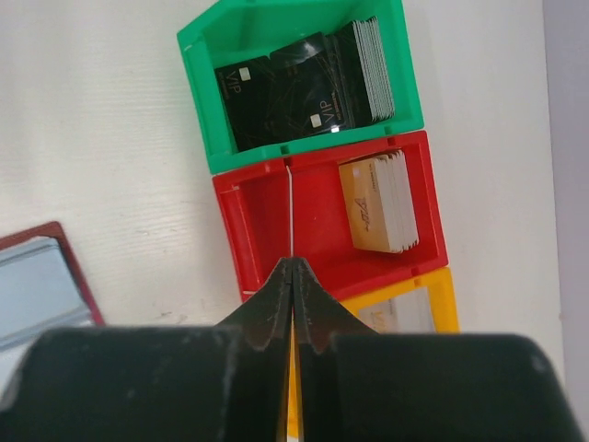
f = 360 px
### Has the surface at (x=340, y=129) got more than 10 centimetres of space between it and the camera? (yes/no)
yes

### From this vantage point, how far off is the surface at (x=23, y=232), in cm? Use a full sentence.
The camera is separated from the surface at (x=23, y=232) by 30 centimetres.

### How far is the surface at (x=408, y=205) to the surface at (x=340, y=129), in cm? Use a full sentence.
The 3D distance between the surface at (x=408, y=205) and the surface at (x=340, y=129) comes to 10 centimetres.

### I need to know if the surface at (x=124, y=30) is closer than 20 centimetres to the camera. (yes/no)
no

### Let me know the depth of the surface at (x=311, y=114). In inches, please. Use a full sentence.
From where the picture was taken, the surface at (x=311, y=114) is about 14 inches away.

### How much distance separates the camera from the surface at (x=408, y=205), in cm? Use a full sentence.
From the viewpoint of this photo, the surface at (x=408, y=205) is 33 centimetres away.

